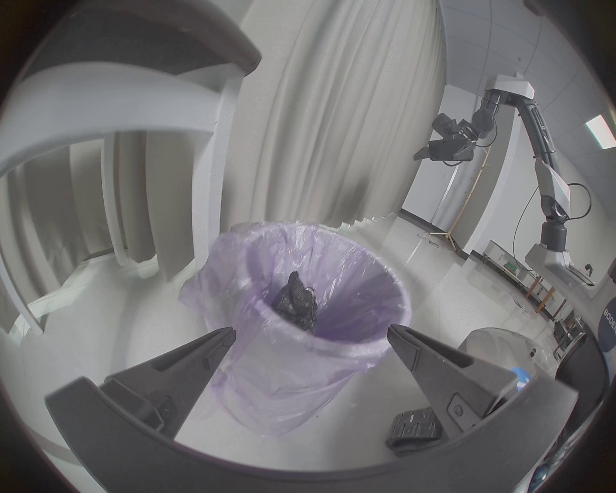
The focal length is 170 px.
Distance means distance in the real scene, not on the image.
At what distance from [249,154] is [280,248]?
0.245 metres

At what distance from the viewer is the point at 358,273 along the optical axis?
279 mm

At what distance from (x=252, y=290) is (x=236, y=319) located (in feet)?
0.092

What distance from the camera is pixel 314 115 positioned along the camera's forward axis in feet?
1.268

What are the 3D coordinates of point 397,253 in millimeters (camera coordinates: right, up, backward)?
(586, -40, -998)

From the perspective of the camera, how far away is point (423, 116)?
1.119 m

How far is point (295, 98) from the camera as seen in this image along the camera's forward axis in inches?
13.77

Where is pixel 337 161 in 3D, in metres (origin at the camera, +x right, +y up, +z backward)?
(0.127, 0.362, -0.647)

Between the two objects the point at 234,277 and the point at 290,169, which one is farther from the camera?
the point at 290,169

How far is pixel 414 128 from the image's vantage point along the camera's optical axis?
1089 millimetres

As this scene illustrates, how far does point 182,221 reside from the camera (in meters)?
0.338

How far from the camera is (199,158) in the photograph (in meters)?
0.131

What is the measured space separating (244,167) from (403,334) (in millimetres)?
410

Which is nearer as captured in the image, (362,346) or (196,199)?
(362,346)

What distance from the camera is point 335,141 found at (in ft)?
1.928

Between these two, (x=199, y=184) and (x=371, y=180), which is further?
(x=371, y=180)

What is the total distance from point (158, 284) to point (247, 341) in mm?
406

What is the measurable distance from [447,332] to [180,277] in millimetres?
914

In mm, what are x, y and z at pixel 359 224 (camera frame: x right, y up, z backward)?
(427, 184, -1302)

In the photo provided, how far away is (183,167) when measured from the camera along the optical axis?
0.277 metres

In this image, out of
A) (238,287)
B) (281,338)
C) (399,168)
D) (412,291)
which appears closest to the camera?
(281,338)

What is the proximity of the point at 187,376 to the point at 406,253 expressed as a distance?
1.244 meters

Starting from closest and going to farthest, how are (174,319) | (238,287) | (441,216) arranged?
(238,287) → (174,319) → (441,216)
